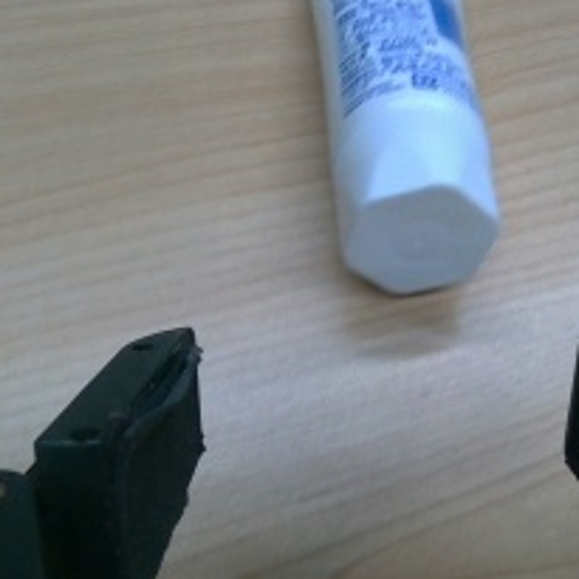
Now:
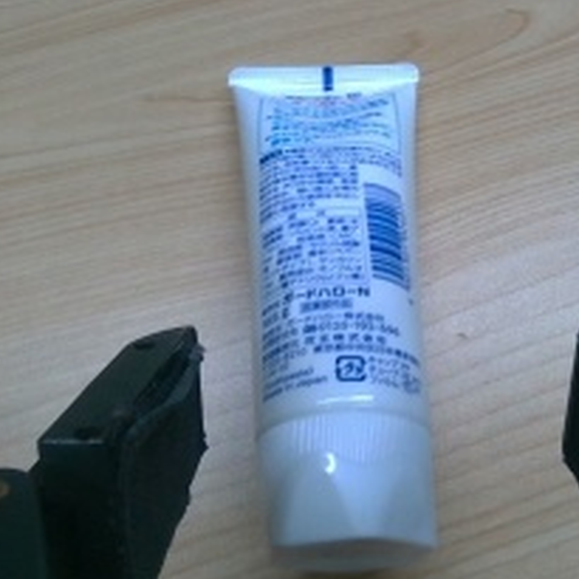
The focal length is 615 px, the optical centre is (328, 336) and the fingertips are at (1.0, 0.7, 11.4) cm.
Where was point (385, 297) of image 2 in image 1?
[449, 49]
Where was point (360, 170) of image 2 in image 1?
out of view
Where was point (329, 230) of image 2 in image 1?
[398, 8]
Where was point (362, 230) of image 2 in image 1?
[427, 9]
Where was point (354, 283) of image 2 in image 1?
[422, 37]
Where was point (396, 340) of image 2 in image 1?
[462, 74]
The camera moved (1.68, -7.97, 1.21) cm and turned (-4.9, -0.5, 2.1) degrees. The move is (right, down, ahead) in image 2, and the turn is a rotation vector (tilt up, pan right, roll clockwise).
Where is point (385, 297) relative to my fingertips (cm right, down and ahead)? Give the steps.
In image 1: (449, 49)
Lens distortion: small
Without the rotation = (449, 49) rotated by (4.9, 0.5, -2.1) degrees = (448, -23)
Parallax in y = -23 − 297 = -320 px
Pixels from centre = -23 − 336 = -359 px
Depth = (focal length × move down − pixels from centre × move ahead) / parallax = (615 × (-7.97) − (-359) × 1.21) / (-320) = (-4901.55 − (-434.39)) / (-320) = -4467.16 / (-320) = 14.0 cm
Right of the camera = (x − centre x) × depth / focal length = (385 − 328) × 14.0 / 615 = 1.3 cm
Down from the camera = (y − centre y) × depth / focal length = (297 − 336) × 14.0 / 615 = -0.9 cm
Offset = (right, down, depth) − fingertips = (1.3, -0.9, 14.0) − (1.0, 0.7, 11.4) = (0.3, -1.6, 2.6) cm
Would the fingertips close on that exact spot? no
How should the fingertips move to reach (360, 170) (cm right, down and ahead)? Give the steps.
In image 1: out of view, so can't triangulate
Depth by eye ≈ 16.0 cm
Right of the camera = (x − centre x) × depth / focal length = (360 − 328) × 16.0 / 615 = 0.8 cm
Down from the camera = (y − centre y) × depth / focal length = (170 − 336) × 16.0 / 615 = -4.3 cm
Offset = (right, down, depth) − fingertips = (0.8, -4.3, 16.0) − (1.0, 0.7, 11.4) = (-0.2, -5.0, 4.6) cm
Would the fingertips close on that exact spot? no
